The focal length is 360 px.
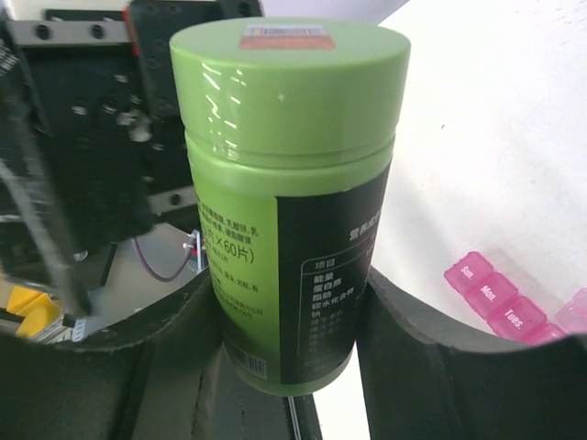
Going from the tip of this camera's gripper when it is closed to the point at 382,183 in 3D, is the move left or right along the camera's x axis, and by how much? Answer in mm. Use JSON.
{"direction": "right", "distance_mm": 22}

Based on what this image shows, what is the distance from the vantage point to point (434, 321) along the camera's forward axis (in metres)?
0.083

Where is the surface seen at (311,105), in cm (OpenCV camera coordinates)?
(0.3, -2.1, 6.3)

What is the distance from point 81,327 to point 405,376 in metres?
0.842

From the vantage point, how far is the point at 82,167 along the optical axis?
0.144m

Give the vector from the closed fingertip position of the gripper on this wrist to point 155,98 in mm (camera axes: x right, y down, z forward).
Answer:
(-58, -72, 3)

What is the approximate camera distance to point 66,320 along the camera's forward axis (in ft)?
2.525

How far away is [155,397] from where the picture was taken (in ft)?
0.223

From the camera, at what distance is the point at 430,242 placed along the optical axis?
0.391 m

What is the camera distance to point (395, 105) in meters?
0.073

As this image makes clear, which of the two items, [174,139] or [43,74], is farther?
[174,139]

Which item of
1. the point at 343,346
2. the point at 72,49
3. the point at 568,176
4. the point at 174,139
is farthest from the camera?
the point at 568,176

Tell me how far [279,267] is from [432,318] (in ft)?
0.127

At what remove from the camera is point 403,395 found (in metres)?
0.081

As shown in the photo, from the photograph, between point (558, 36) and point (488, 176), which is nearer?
point (488, 176)

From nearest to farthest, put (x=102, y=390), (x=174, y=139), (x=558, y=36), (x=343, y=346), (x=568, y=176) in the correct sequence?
(x=102, y=390), (x=343, y=346), (x=174, y=139), (x=568, y=176), (x=558, y=36)

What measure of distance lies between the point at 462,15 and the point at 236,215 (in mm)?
592

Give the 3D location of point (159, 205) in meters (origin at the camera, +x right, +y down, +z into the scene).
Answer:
(-0.064, -0.009, 0.168)

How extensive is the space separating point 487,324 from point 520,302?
3.9 centimetres

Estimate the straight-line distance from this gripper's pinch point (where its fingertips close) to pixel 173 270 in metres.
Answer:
0.552

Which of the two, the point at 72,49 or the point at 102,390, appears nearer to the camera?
the point at 102,390

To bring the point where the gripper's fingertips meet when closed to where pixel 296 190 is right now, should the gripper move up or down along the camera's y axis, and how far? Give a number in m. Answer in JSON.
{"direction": "up", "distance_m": 0.025}

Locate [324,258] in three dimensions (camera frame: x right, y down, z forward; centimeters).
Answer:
(0.7, 0.8, 8.6)

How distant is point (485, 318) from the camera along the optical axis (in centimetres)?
30.9

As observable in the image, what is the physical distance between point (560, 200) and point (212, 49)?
0.379 meters

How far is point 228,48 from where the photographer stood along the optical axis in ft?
0.220

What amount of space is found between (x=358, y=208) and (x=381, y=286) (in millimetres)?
38
